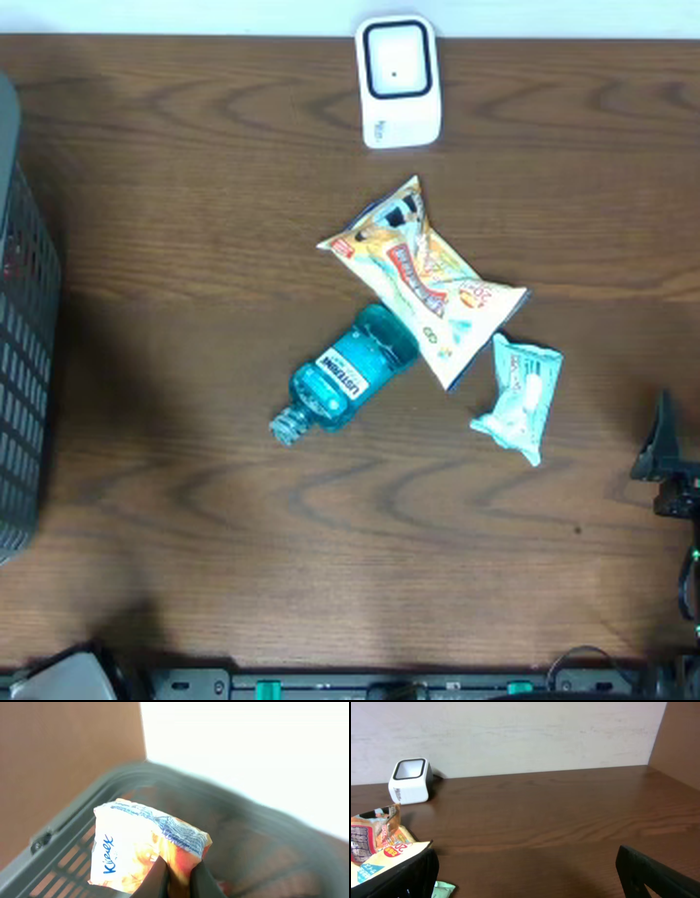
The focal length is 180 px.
the snack bag near (x=379, y=841) depth along approach from fingertips = 18.6 cm.
the snack bag near (x=379, y=841) horizontal side vs hand = Left.
